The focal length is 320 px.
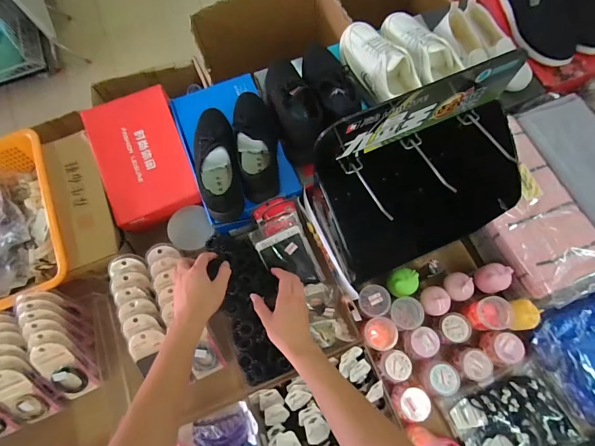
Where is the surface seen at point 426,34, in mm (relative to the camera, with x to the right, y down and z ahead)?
(271, -394, 677)

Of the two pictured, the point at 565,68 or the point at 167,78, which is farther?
the point at 167,78

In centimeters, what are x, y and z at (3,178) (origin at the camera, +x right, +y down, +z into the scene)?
(-67.7, -10.3, 74.4)

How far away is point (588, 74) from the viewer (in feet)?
2.560

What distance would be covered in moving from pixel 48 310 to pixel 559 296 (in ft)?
3.113

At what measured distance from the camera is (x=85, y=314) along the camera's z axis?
697 millimetres

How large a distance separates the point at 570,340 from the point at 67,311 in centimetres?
95.4

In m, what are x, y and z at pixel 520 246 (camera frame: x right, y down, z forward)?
(0.418, 0.043, 0.607)

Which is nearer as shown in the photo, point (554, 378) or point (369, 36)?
point (554, 378)

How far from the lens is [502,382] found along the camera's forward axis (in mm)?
606

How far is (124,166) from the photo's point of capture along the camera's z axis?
702 mm

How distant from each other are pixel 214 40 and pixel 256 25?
16.4 centimetres

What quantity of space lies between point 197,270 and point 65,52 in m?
2.476

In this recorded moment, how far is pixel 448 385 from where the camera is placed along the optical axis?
58.2cm

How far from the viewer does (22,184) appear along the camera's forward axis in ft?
2.468

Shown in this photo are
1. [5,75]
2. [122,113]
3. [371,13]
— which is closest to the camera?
[122,113]

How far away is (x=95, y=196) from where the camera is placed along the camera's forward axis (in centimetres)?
68.6

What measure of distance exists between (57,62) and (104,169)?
2.128 meters

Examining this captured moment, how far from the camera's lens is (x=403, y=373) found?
59.4cm

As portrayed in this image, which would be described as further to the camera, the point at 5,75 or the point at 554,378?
the point at 5,75

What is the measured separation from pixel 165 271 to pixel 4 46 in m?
2.281

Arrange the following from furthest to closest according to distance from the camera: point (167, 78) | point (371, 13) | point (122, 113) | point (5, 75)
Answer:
point (5, 75) → point (371, 13) → point (167, 78) → point (122, 113)

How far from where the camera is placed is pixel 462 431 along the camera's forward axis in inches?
22.98
